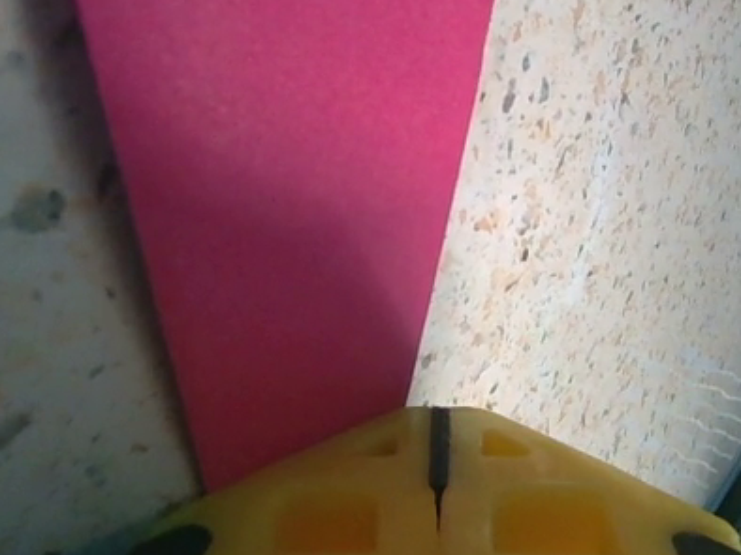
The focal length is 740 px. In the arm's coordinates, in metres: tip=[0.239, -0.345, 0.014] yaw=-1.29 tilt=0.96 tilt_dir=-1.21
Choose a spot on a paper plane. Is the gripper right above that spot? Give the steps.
Paper plane: pixel (298, 68)
Spot straight below the gripper: (401, 429)
Gap right in the image ≈ -0.015 m
Gap up in the image ≈ 0.052 m
Image right, in the arm's axes = (cos(yaw), sin(yaw)) = (cos(-1.29), sin(-1.29)) = (0.277, -0.961)
Image up, in the arm's axes = (-sin(yaw), cos(yaw)) = (0.961, 0.277)
Move = gap right × image right + gap up × image up = -0.015 × (0.277, -0.961) + 0.052 × (0.961, 0.277) = (0.046, 0.029) m
Goal = tip + move = (0.239, -0.345) + (0.046, 0.029) = (0.285, -0.316) m
Length of the move = √(0.046² + 0.029²) = 0.054 m
Lined up (within 0.02 m)? 0.054 ≥ 0.02, so no
